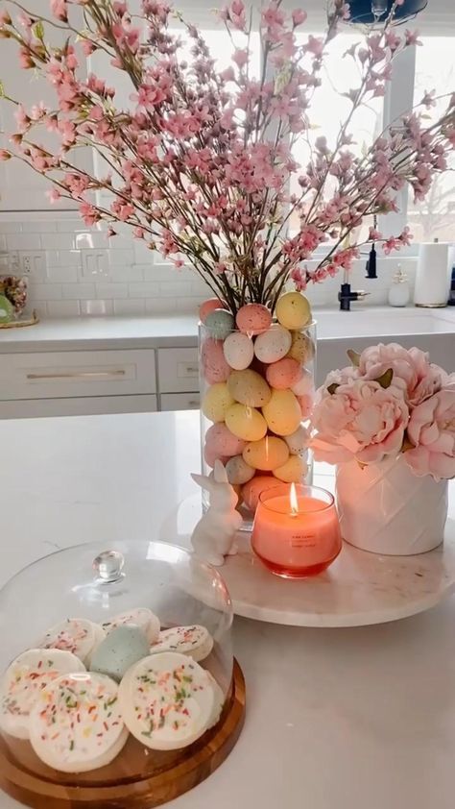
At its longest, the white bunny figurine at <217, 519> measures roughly 10.7 centimeters.
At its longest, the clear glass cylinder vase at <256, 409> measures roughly 23.0 centimeters.
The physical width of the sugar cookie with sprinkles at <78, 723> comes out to 7.8 centimeters.
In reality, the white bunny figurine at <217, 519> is 4.2 centimeters wide.
